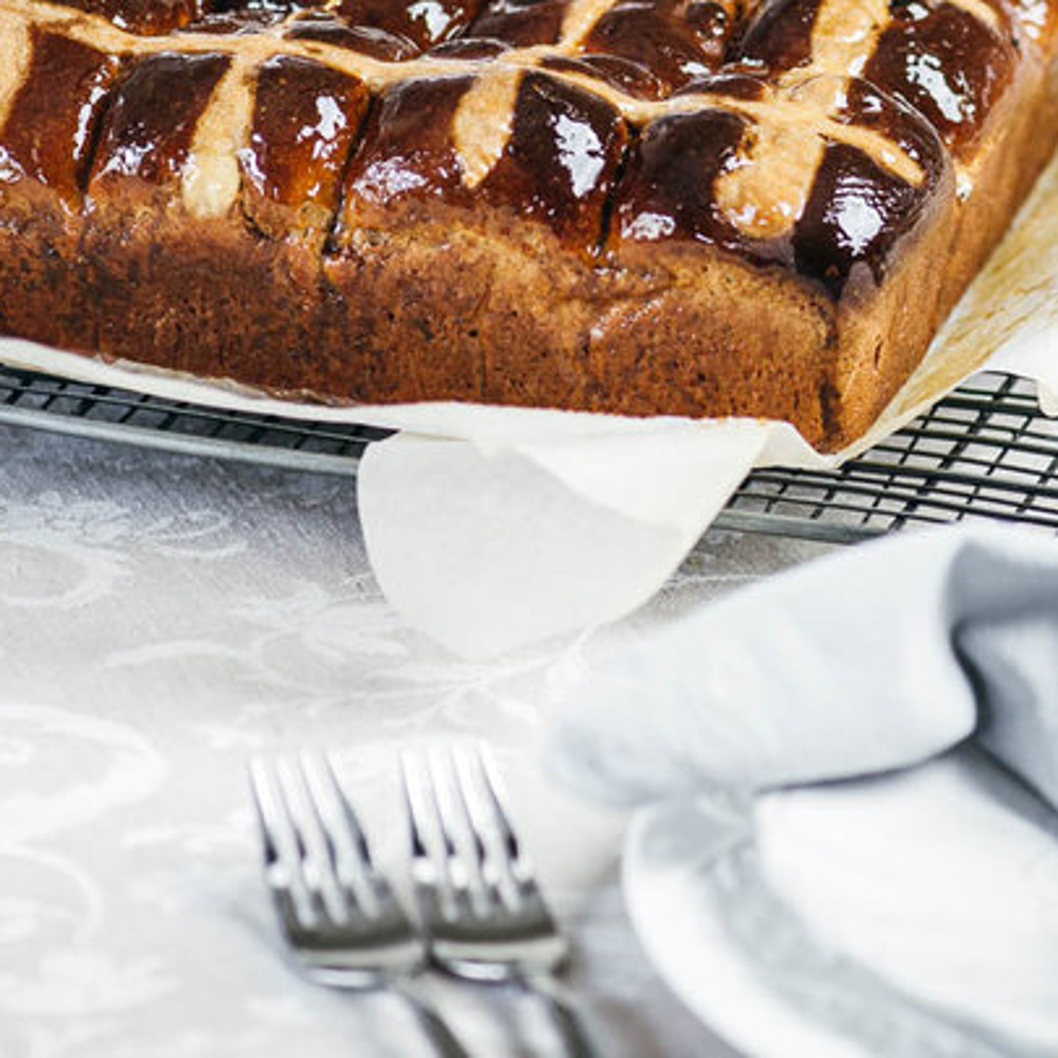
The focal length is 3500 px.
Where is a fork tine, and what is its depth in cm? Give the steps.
Position in the image: (280, 850)
Edge pixels: (257, 756), (299, 931)
Apparent size = √((299 - 257)² + (931 - 756)²) = 180 px
Actual size ≈ 3.3 cm
Depth = focal length × actual size / apparent size = 3500 × 3.3 / 180 = 64.2 cm
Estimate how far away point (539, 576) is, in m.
0.697
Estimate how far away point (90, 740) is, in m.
0.688
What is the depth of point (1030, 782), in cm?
63.7
